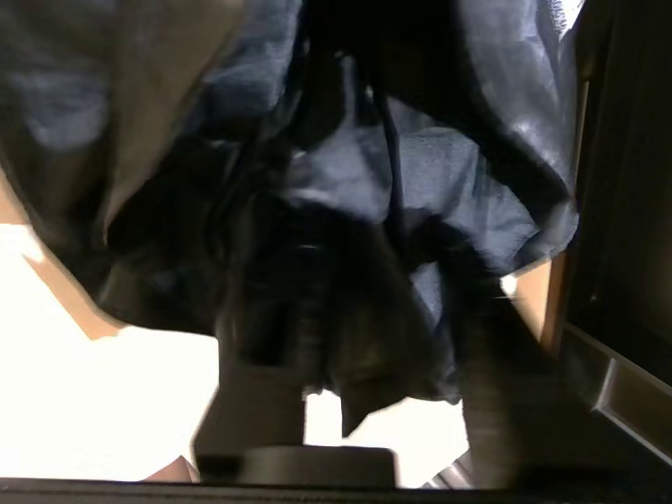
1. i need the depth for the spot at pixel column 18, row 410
The spot at pixel column 18, row 410 sits about 29.3 cm away.
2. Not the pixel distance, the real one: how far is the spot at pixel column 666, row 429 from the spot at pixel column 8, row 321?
Roughly 65.5 cm in a straight line.
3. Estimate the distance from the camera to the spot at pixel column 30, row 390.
Roughly 29.0 cm.
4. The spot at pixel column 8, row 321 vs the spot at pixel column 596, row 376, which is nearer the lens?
The spot at pixel column 8, row 321 is closest.
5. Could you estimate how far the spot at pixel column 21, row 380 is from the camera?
It's roughly 28.4 cm from the lens.
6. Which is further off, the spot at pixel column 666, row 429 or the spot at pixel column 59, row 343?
the spot at pixel column 666, row 429
